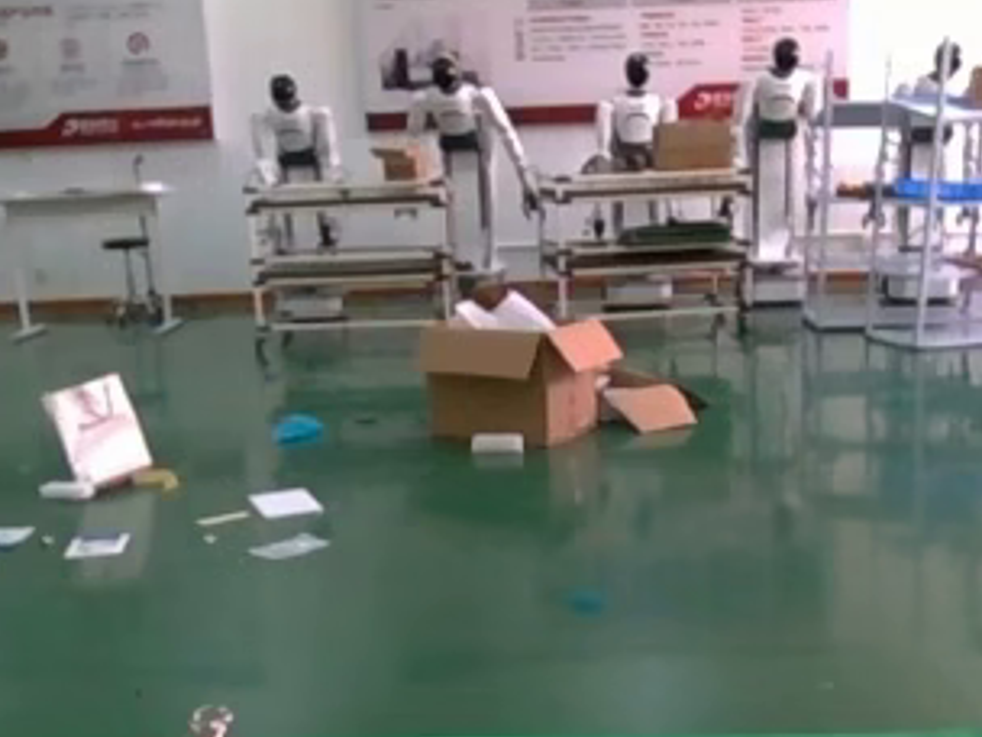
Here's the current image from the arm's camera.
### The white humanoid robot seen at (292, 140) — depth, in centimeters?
689.4

